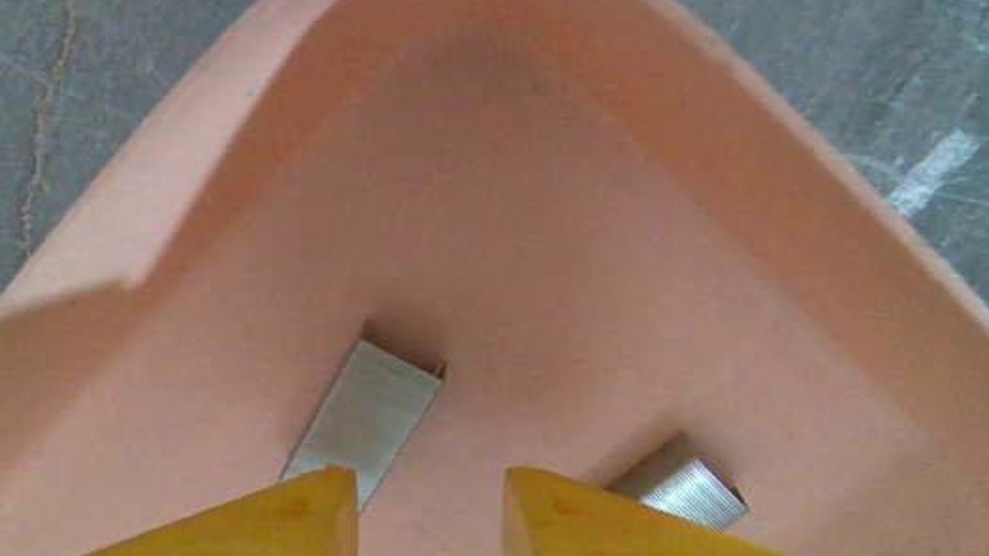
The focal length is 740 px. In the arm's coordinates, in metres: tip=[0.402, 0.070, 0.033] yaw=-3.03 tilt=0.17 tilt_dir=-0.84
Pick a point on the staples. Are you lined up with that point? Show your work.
Staples: at (366, 421)
Spot straight below the gripper: (441, 442)
Gap right in the picture ≈ -0.009 m
Gap up in the picture ≈ 0.006 m
Picture right, in the arm's axes = (cos(yaw), sin(yaw)) = (cos(-3.03), sin(-3.03)) = (-0.994, -0.111)
Picture up, in the arm's axes = (-sin(yaw), cos(yaw)) = (0.111, -0.994)
Move = gap right × picture right + gap up × picture up = -0.009 × (-0.994, -0.111) + 0.006 × (0.111, -0.994) = (0.010, -0.005) m
Goal = tip + move = (0.402, 0.070) + (0.010, -0.005) = (0.412, 0.065) m
Length of the move = √(0.010² + (-0.005)²) = 0.011 m
Lined up (within 0.02 m)? 0.011 < 0.02, so yes
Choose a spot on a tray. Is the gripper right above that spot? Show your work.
Tray: at (196, 213)
Spot straight below the gripper: (441, 442)
Gap right in the picture ≈ -0.032 m
Gap up in the picture ≈ 0.034 m
Picture right, in the arm's axes = (cos(yaw), sin(yaw)) = (cos(-3.03), sin(-3.03)) = (-0.994, -0.111)
Picture up, in the arm's axes = (-sin(yaw), cos(yaw)) = (0.111, -0.994)
Move = gap right × picture right + gap up × picture up = -0.032 × (-0.994, -0.111) + 0.034 × (0.111, -0.994) = (0.036, -0.030) m
Goal = tip + move = (0.402, 0.070) + (0.036, -0.030) = (0.438, 0.040) m
Length of the move = √(0.036² + (-0.030)²) = 0.047 m
Lined up (within 0.02 m)? 0.047 ≥ 0.02, so no
